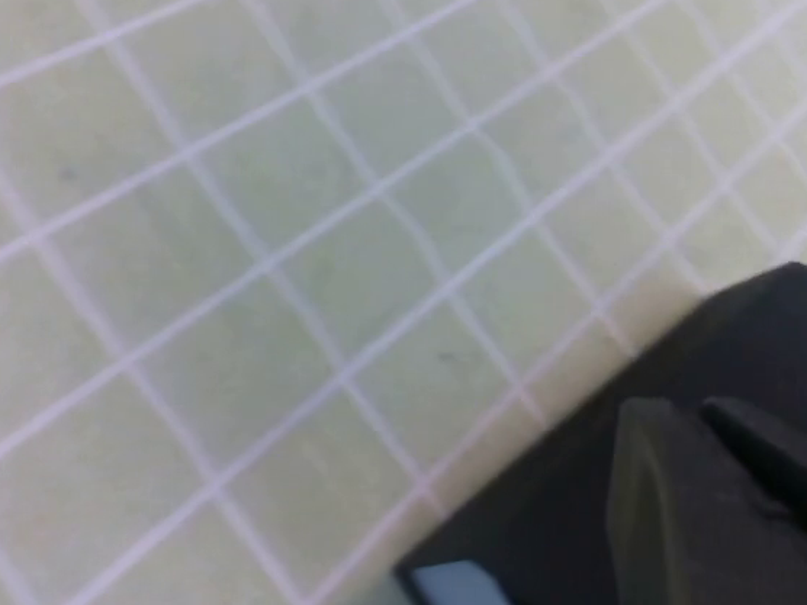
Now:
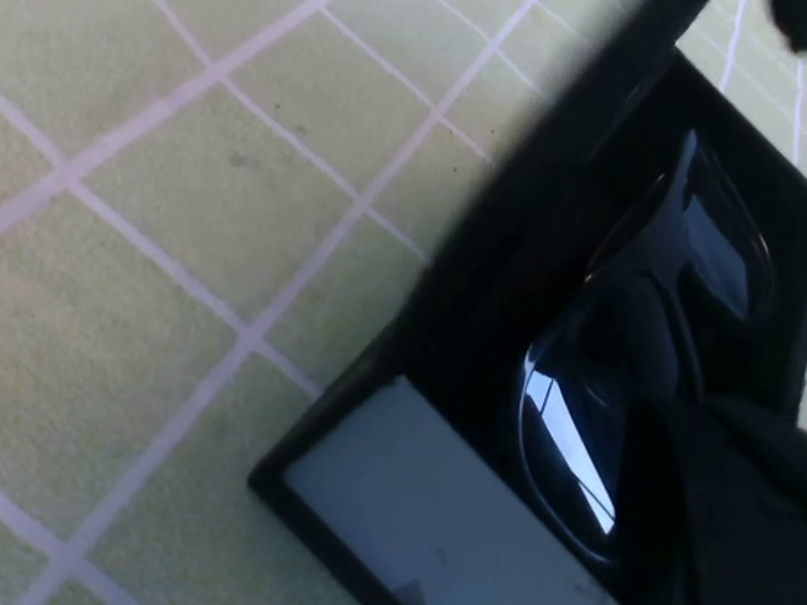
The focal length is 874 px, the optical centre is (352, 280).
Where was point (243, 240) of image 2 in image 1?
[451, 408]
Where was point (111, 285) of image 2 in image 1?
[372, 438]
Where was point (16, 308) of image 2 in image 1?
[323, 452]
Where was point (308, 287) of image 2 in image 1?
[485, 444]
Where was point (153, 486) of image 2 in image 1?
[375, 565]
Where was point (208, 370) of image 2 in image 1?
[415, 498]
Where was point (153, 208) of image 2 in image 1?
[403, 386]
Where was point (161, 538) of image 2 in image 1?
[374, 596]
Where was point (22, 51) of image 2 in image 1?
[348, 276]
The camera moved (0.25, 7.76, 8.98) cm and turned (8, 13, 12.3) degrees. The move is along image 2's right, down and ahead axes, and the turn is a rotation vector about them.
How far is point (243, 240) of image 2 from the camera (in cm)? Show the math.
Match in image 1: (451, 408)
Lens distortion: small
Corrected for the turn = (451, 408) rotated by (-8, -13, -12.3) degrees = (292, 532)
Shift in y = 532 - 240 = 292 px
Pixels from centre = 532 - 280 = 252 px
Depth = (focal length * move down - pixels from centre * move ahead) / shift = (874 * 7.76 - 252 * 8.98) / 292 = (6782.24 - 2262.96) / 292 = 4519.28 / 292 = 15.5 cm
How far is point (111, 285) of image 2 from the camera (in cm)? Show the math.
Match in image 1: (372, 438)
Lens distortion: small
Corrected for the turn = (372, 438) rotated by (-8, -13, -12.3) degrees = (219, 585)
Shift in y = 585 - 285 = 300 px
Pixels from centre = 585 - 280 = 305 px
Depth = (focal length * move down - pixels from centre * move ahead) / shift = (874 * 7.76 - 305 * 8.98) / 300 = (6782.24 - 2738.9) / 300 = 4043.34 / 300 = 13.5 cm
